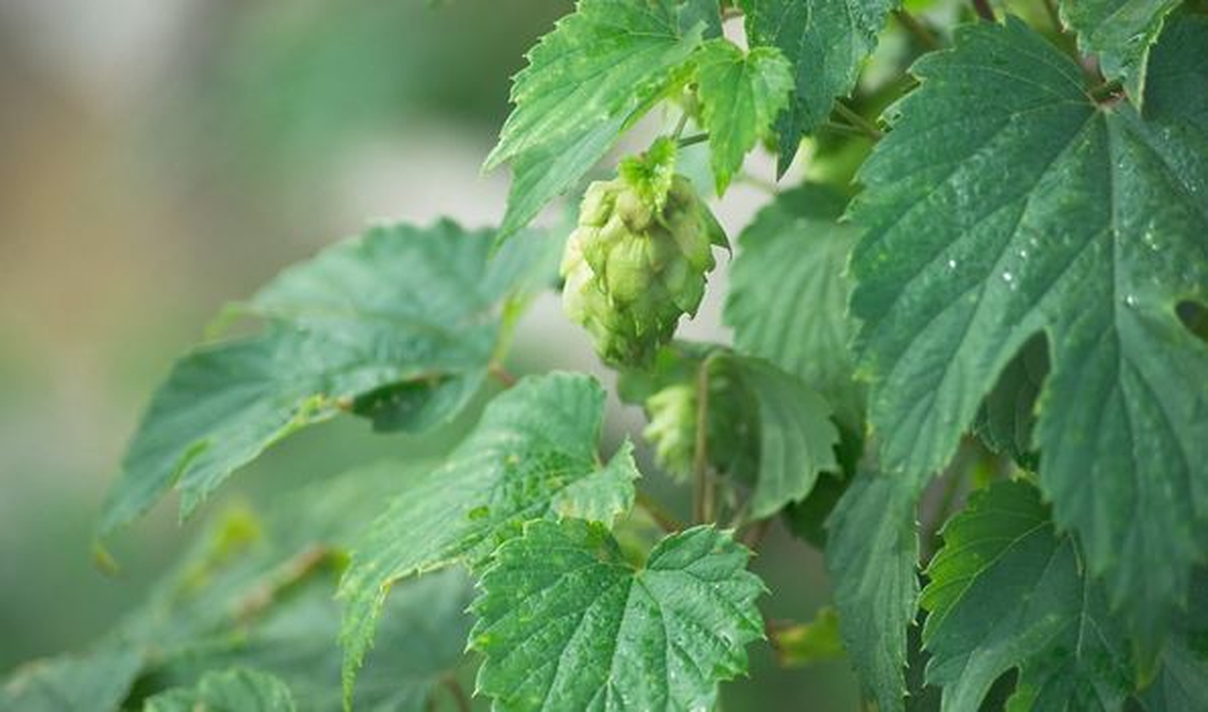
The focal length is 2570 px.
(1) closer to camera: the serrated leaf at (326, 357) or the green hop cone at (639, 257)? Tell me briefly.
Solution: The green hop cone is the nearer one.
(2) How much distance separates the camera from the stem at (702, 448)? Tell me briefly.
Solution: About 47.1 cm from the camera.
(3) What distance is the point at (318, 560) from the camera at? Tell me briefly.
Solution: 60.4 cm or so.
